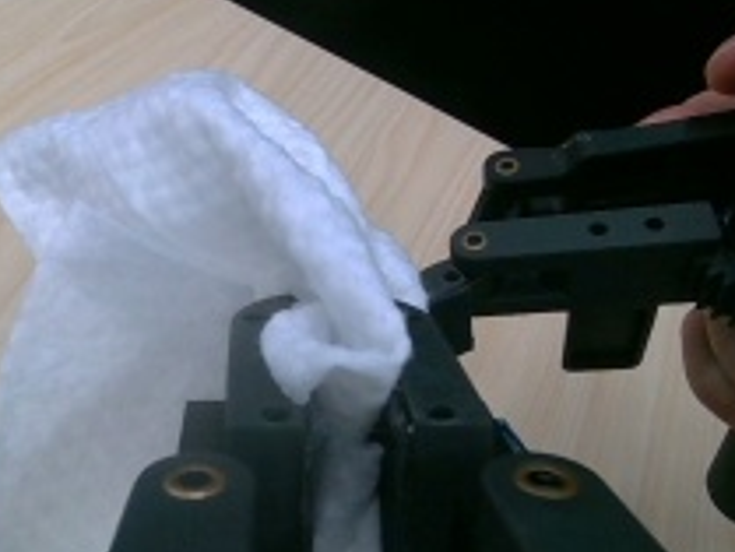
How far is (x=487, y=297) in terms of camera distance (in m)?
0.153

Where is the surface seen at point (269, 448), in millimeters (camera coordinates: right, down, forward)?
(-10, 18, 79)

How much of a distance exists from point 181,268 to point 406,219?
0.799 feet

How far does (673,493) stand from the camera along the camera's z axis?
0.311 meters

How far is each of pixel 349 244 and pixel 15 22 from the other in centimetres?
33.8

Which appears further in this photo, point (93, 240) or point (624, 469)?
point (624, 469)

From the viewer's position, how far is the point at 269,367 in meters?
0.090

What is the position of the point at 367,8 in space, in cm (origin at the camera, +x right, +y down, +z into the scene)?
(-0.2, -18.8, 55.4)

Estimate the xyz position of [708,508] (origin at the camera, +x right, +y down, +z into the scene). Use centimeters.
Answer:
(13.0, 9.0, 31.3)

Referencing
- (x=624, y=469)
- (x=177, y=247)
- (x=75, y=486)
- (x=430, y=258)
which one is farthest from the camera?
(x=430, y=258)

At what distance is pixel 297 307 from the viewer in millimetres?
101

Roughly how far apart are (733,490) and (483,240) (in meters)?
0.112

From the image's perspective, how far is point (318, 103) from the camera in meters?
0.405

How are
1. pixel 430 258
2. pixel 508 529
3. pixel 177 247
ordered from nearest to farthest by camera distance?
pixel 508 529, pixel 177 247, pixel 430 258

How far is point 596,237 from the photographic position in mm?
148

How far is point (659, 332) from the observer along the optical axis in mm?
378

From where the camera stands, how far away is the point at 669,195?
0.161m

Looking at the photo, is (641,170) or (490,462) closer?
(490,462)

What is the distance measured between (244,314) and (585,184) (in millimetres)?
85

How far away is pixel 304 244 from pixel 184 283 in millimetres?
41

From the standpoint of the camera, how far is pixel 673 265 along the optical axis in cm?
14.7

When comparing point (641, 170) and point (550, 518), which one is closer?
point (550, 518)

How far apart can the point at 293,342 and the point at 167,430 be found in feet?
0.199
